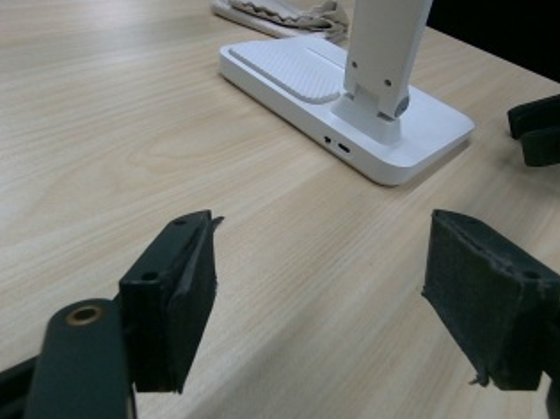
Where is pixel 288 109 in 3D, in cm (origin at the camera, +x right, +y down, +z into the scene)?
(0.6, -6.7, 25.8)

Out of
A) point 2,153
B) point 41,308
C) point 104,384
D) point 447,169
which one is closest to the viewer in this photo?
point 104,384

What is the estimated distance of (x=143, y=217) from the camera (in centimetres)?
18.3

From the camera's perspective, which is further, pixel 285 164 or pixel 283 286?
pixel 285 164

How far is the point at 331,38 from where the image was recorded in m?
0.38

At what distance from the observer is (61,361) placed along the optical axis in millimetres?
56

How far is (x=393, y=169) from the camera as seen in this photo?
0.22 meters

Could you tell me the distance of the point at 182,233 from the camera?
0.09m

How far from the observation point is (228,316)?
15.3cm

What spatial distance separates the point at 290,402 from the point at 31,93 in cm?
23.5

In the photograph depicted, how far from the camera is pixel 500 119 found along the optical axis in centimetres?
32.9

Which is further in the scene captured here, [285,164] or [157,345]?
[285,164]

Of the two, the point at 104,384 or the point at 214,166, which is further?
the point at 214,166

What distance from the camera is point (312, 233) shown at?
0.634 ft

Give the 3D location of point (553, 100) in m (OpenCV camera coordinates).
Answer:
(0.208, -0.083, 0.284)

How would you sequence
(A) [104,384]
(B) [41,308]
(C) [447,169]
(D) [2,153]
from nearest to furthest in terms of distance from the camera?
(A) [104,384] < (B) [41,308] < (D) [2,153] < (C) [447,169]

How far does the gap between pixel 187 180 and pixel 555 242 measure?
8.45 inches

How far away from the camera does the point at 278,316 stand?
15.7 cm

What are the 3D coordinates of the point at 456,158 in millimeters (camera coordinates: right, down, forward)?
(125, -36, 269)

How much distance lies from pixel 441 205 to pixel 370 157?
0.05 meters

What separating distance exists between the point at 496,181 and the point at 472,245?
0.21 m

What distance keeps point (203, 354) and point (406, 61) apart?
0.17 m
